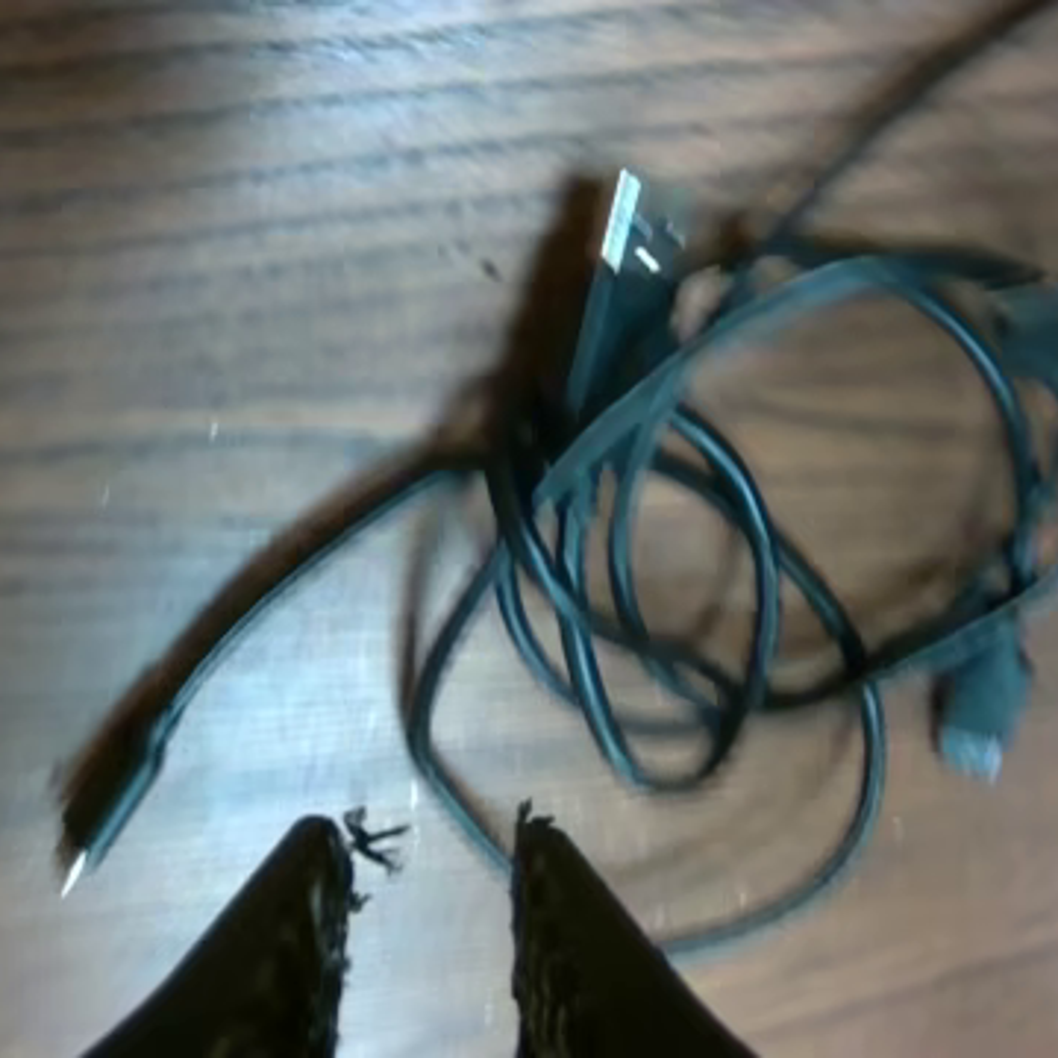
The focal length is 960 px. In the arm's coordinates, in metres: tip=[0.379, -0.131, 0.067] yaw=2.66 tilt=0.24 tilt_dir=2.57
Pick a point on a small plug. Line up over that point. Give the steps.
Small plug: at (983, 689)
Going straight down, the gripper lands at: (332, 537)
Error right in the picture ≈ 0.142 m
Error up in the picture ≈ -0.052 m
Picture right, in the arm's axes = (cos(yaw), sin(yaw)) = (cos(2.66), sin(2.66)) = (-0.886, 0.463)
Picture up, in the arm's axes = (-sin(yaw), cos(yaw)) = (-0.463, -0.886)
Move = error right × picture right + error up × picture up = 0.142 × (-0.886, 0.463) + (-0.052) × (-0.463, -0.886) = (-0.102, 0.112) m
Goal = tip + move = (0.379, -0.131) + (-0.102, 0.112) = (0.277, -0.019) m
Distance to move = √((-0.102)² + 0.112²) = 0.151 m
Lined up before moving (within 0.02 m)? 0.151 ≥ 0.02, so no
